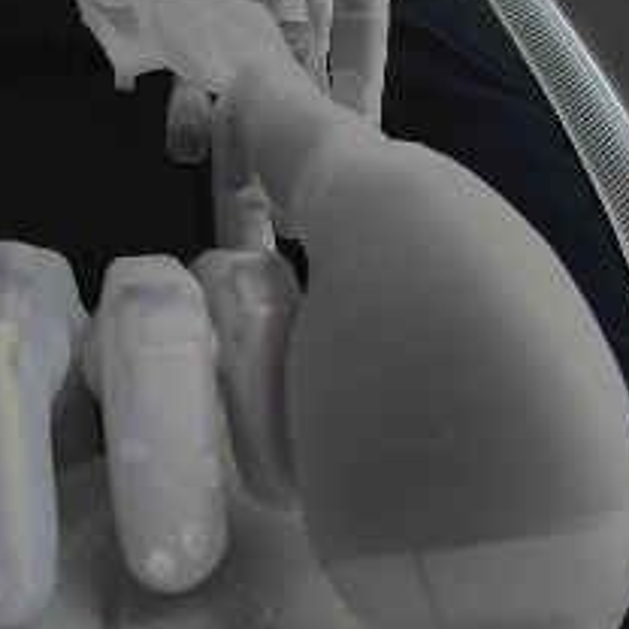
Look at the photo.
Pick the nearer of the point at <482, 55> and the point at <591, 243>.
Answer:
the point at <591, 243>
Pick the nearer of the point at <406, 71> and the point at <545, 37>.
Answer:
the point at <406, 71>
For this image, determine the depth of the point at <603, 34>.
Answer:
103.2 cm
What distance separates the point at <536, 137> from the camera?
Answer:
102.9 cm
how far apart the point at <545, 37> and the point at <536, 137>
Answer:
43.7 cm
